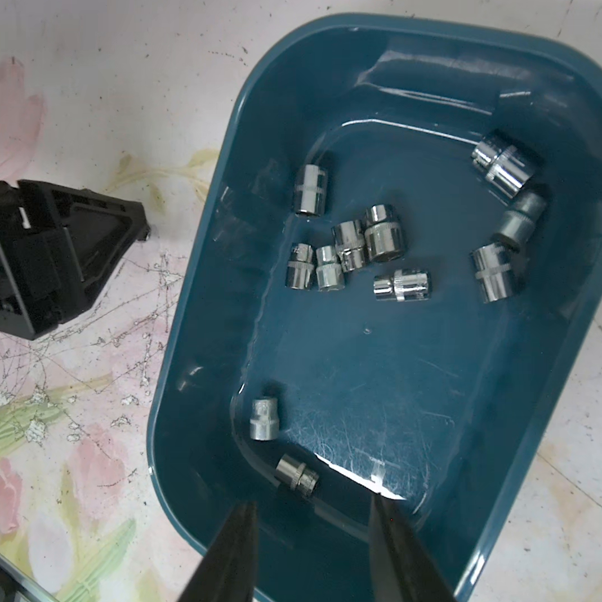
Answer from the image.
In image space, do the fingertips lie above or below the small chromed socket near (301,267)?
below
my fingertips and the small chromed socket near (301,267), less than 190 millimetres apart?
yes
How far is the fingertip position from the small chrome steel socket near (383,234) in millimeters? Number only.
144
